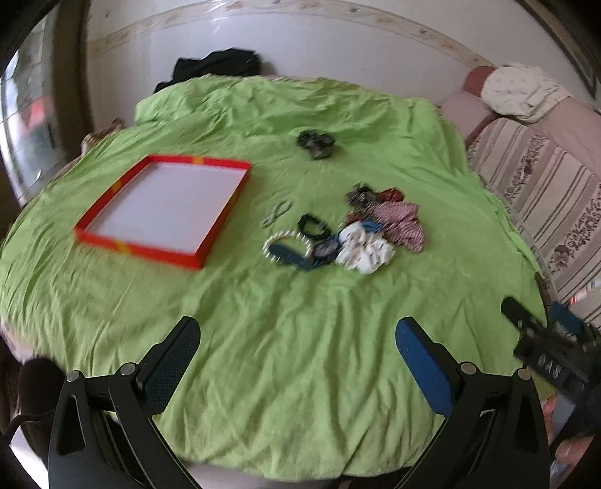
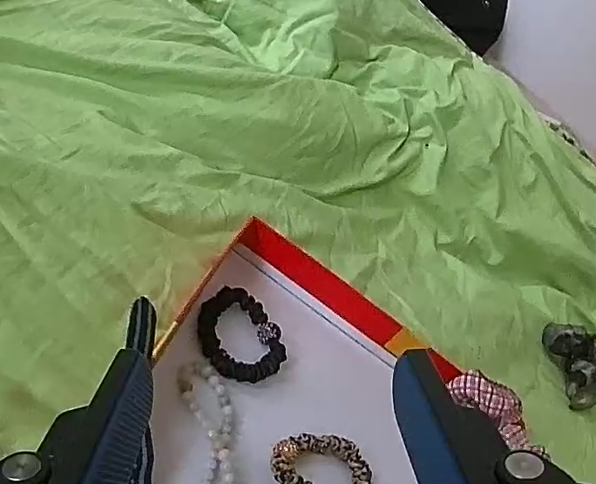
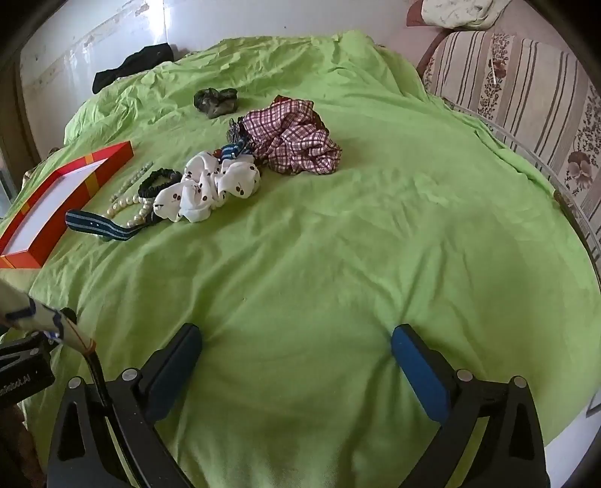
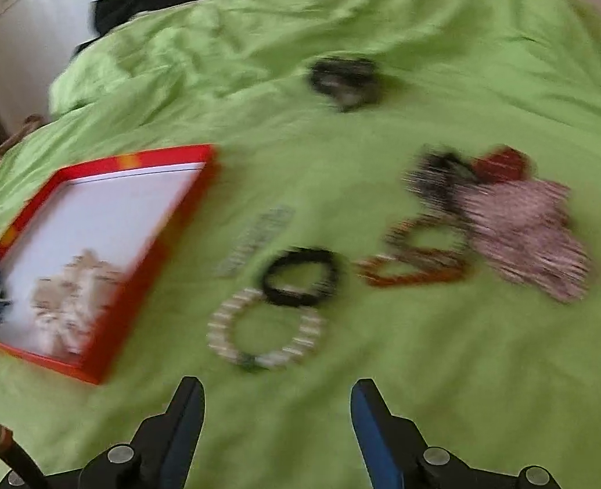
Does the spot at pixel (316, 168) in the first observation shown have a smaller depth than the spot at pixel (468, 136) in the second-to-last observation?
Nope.
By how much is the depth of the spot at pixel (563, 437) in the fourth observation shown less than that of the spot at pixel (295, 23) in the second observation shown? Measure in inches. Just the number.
15.5
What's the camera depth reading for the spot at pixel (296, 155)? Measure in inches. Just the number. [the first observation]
21.1
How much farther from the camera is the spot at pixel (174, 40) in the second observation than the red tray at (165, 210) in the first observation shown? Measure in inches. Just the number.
3.8
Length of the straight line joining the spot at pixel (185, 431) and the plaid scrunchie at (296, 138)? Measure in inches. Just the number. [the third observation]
8.5
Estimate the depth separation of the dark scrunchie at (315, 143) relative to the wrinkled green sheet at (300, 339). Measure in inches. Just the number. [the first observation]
11.4
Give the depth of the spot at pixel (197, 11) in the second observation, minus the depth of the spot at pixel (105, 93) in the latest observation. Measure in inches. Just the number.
-3.5
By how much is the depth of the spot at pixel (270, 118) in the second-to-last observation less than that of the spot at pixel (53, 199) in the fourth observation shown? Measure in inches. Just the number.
9.0
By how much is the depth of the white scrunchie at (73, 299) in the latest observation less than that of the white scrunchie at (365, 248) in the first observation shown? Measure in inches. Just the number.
3.0
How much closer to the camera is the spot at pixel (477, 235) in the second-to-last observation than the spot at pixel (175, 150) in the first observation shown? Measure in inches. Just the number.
14.4
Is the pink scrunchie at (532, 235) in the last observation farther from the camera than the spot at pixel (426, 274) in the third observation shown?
Yep.
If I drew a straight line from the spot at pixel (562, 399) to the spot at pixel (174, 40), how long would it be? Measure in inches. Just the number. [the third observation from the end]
20.2
